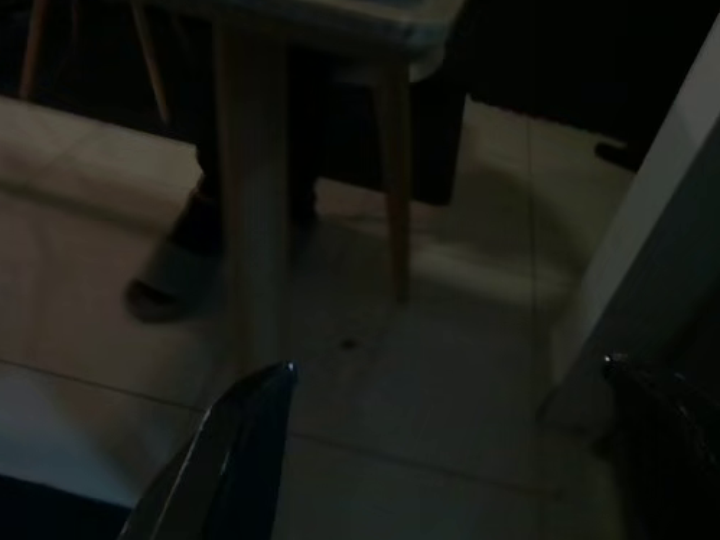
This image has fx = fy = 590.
The camera is separated from the spot at 456,511 by 86 cm.
The camera is separated from the spot at 238,137 by 43 cm.
The camera is separated from the spot at 550,494 by 90 cm.
The camera is separated from the spot at 606,350 by 91 cm.
The camera is separated from the spot at 220,461 by 8 cm.
The camera is separated from the spot at 544,511 by 88 cm.
Judging by eye, the spot at 719,188 is 74 cm from the camera.
Straight-line distance, the spot at 220,461 to the spot at 456,511: 87 cm.
